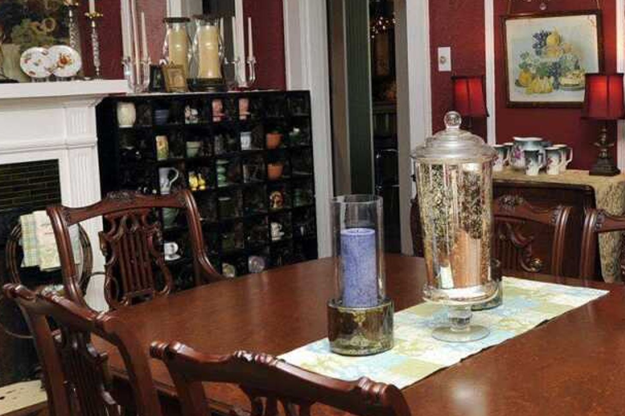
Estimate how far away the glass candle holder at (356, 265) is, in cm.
184.3
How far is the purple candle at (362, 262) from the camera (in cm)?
183.8
